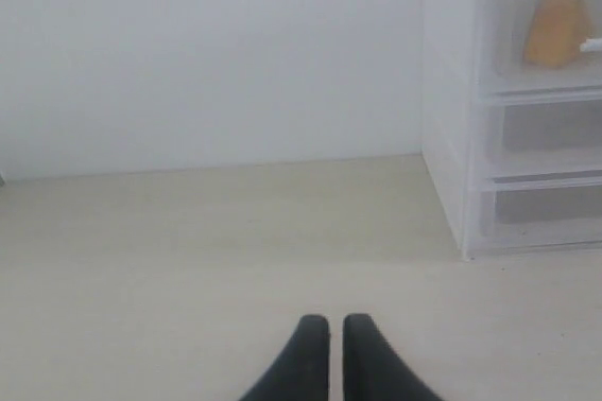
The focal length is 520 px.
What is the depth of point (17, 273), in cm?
50.4
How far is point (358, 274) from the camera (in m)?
0.47
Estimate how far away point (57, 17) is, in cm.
59.6
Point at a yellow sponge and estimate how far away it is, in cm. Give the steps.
Pixel: (557, 35)
Endpoints: (530, 26), (585, 39)
Span in the image = sqrt((585 - 530)^2 + (39 - 26)^2) = 57 px
Real span ≈ 4.5 cm
Distance = focal length * real span / span in the image = 520 * 4.5 / 57 = 41.1 cm
